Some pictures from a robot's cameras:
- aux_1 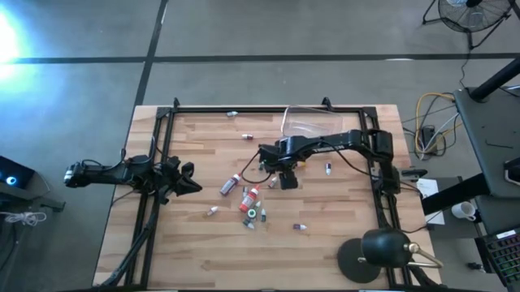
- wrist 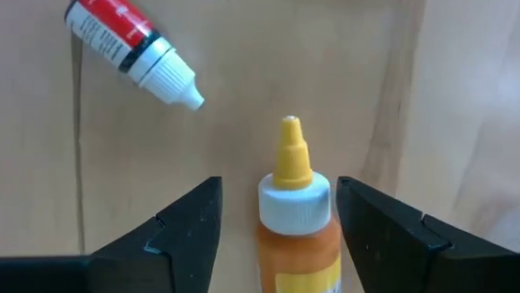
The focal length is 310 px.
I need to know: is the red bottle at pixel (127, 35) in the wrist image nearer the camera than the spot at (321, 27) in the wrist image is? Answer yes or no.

yes

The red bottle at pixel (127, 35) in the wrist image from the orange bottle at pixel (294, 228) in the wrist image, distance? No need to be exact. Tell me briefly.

About 8 cm apart.

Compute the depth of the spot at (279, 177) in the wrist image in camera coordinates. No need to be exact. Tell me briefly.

About 11 cm from the camera.

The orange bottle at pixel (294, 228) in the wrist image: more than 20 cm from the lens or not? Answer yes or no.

no

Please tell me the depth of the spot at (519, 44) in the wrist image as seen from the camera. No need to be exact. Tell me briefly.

The spot at (519, 44) in the wrist image sits about 13 cm away.

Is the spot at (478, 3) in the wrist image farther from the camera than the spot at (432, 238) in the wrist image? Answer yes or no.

yes

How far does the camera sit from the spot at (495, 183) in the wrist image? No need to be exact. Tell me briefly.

Somewhere near 15 cm.

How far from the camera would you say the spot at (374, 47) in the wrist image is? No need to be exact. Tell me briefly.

About 12 cm from the camera.

